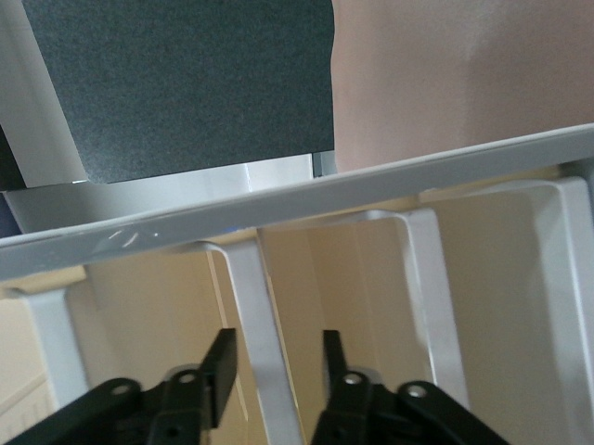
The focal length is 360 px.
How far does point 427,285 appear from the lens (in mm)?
139

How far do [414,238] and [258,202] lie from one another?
2.39 inches

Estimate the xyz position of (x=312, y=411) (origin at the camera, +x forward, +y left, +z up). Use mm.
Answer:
(174, -6, -90)

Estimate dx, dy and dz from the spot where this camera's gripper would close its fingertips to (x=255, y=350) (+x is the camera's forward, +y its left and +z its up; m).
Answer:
(-0.034, 0.006, 0.017)

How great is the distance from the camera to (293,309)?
0.21 metres

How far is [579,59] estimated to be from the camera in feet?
0.53

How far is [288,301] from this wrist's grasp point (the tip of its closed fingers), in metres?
0.05

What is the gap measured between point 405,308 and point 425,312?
1.9 centimetres

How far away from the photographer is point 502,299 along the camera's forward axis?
186 mm

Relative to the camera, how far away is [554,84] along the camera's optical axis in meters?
0.18

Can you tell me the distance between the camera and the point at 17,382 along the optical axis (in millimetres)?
183

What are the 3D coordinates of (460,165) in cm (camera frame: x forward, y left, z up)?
(13.0, -5.8, 2.2)

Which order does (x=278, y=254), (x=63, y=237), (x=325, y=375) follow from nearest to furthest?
(x=63, y=237)
(x=325, y=375)
(x=278, y=254)

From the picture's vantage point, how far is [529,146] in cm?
13.4

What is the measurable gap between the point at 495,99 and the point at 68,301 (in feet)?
0.80

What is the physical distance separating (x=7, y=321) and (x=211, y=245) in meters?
0.13

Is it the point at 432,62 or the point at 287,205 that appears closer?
the point at 287,205

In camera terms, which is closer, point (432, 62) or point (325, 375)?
point (325, 375)

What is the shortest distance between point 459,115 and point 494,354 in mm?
161

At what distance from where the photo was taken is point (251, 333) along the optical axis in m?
0.13

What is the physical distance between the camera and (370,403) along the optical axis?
108 millimetres

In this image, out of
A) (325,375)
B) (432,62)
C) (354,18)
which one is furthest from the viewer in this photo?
(354,18)

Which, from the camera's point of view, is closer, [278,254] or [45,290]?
[45,290]

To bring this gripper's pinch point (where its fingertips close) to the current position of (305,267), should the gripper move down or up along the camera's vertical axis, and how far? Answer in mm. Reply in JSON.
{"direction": "up", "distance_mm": 37}

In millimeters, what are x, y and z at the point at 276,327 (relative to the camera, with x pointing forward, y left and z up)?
(131, 9, -37)

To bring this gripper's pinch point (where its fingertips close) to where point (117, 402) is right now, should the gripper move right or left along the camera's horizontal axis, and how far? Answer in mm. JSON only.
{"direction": "left", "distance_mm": 42}

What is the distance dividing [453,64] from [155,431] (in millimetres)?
275
